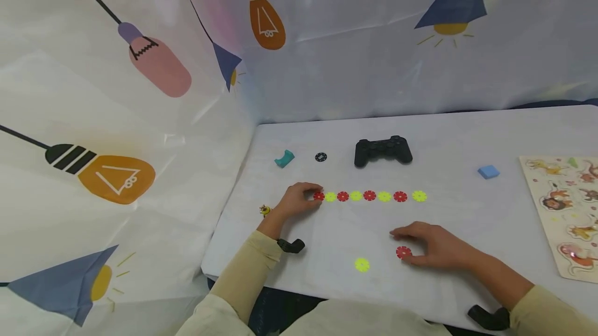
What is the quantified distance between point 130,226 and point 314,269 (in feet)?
1.349

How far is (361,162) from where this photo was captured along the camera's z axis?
625 millimetres

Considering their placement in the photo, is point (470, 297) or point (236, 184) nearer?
point (470, 297)

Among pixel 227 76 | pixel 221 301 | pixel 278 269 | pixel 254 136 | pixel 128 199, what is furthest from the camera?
pixel 254 136

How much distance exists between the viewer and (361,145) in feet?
2.054

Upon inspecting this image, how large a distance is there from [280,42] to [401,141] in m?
0.438

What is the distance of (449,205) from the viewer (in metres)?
0.520

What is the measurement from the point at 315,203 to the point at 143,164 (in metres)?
0.404

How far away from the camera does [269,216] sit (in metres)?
0.519

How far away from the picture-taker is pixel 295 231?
0.578 meters

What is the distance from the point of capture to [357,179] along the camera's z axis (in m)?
0.617

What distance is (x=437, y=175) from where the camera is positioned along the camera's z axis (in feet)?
1.851

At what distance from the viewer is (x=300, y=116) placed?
793 mm

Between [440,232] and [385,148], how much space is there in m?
0.273

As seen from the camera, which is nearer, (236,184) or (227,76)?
(227,76)

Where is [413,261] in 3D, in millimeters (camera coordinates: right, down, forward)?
(232, 210, 435)

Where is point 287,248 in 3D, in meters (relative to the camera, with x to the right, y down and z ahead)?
(-0.026, 0.201, 0.486)

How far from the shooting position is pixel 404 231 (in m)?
0.465

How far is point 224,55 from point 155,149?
1.104 ft

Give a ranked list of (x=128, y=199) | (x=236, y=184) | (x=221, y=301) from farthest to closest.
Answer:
(x=236, y=184), (x=128, y=199), (x=221, y=301)

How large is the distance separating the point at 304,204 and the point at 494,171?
47.2cm

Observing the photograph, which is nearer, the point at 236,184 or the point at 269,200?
the point at 269,200

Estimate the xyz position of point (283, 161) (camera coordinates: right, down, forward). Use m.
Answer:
(-0.051, -0.028, 0.696)
